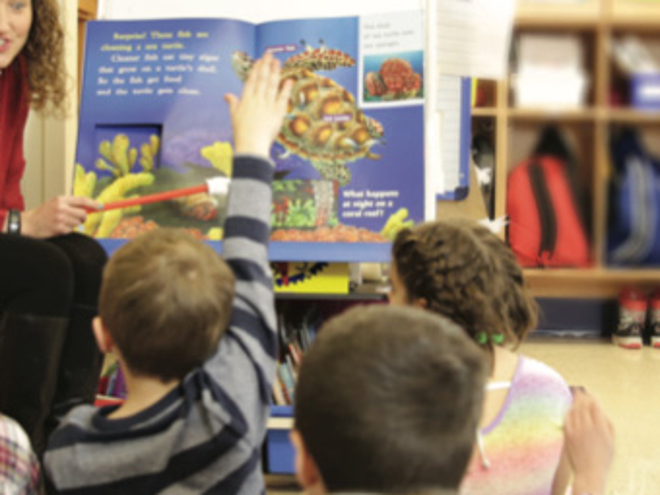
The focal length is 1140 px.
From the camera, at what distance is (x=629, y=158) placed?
16.8 ft

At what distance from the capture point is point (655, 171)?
5.13 m

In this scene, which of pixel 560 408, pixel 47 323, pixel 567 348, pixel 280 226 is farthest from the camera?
pixel 567 348

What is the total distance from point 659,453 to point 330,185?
1.37m

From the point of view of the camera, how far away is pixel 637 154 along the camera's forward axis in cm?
510

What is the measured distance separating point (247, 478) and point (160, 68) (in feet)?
4.39

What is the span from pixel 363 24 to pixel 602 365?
97.4 inches

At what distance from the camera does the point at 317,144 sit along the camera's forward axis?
2.46 m

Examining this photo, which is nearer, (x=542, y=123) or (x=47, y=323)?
(x=47, y=323)

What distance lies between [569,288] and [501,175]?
62 cm

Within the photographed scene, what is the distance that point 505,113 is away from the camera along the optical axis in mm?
5078

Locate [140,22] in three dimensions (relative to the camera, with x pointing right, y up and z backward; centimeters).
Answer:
(-42, 50, -252)

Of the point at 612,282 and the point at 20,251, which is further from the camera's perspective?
the point at 612,282

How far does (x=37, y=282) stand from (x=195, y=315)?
84cm

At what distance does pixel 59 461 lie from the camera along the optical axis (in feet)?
4.25

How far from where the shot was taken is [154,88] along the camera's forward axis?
247cm

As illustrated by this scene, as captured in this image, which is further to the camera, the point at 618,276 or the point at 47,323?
the point at 618,276

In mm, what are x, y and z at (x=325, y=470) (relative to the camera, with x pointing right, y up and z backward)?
(-4, -192, -989)

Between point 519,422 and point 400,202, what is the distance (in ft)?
3.04

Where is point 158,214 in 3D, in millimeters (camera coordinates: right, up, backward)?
(-364, 70, -2404)

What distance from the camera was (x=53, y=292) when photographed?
207cm

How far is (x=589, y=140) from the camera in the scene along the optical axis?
17.4 feet

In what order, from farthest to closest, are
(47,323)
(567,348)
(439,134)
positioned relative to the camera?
(567,348), (439,134), (47,323)
